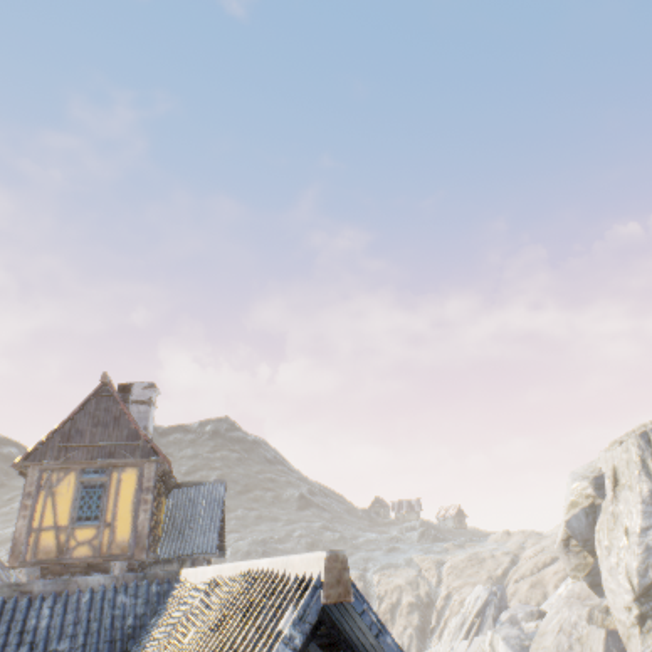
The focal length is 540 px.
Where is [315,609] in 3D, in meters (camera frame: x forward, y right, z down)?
(4.06, -0.05, 1.92)

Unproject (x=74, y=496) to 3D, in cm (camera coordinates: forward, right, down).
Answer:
(1966, -838, 552)

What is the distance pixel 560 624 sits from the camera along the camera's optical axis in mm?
44170

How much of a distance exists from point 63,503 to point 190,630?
1500 cm

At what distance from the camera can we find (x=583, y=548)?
44.5 metres

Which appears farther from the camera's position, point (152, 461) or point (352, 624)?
point (152, 461)

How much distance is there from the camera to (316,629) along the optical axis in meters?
4.80

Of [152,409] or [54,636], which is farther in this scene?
[152,409]

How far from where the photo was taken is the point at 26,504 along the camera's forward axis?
19.4 metres

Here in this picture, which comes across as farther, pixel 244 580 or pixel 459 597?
pixel 459 597

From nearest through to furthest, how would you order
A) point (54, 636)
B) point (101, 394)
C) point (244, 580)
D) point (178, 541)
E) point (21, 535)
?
1. point (244, 580)
2. point (54, 636)
3. point (21, 535)
4. point (101, 394)
5. point (178, 541)

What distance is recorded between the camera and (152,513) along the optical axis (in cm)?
2014

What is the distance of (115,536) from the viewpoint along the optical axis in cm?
1948

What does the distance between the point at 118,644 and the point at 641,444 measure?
38533 mm

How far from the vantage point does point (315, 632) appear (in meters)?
4.79

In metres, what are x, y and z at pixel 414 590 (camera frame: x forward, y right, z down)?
(73.63, 11.67, 33.03)

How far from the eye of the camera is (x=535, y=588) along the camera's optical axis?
64.1 metres

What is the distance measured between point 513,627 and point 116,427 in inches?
1719

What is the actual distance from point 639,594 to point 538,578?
1309 inches

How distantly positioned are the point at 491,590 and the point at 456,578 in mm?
22005

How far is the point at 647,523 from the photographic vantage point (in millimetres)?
35871

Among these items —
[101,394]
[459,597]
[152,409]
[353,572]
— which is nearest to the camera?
[101,394]

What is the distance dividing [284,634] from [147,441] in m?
18.0
